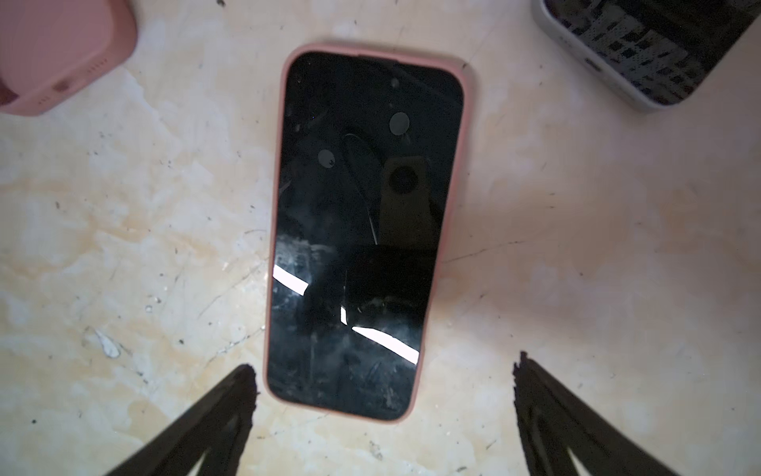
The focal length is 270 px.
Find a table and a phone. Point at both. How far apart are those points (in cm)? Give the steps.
Table: at (123, 247), depth ~ 13.1 cm
Phone: at (362, 230), depth ~ 11.6 cm
Difference in the image plane ~ 11.9 cm
Depth difference = 13.1 - 11.6 = 1.5 cm
Total distance = sqrt(difference in the image plane**2 + depth difference**2) = sqrt(11.9**2 + 1.5**2) = 12.0 cm
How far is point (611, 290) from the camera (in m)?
0.12
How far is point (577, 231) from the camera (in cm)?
11.8
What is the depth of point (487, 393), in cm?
13.3
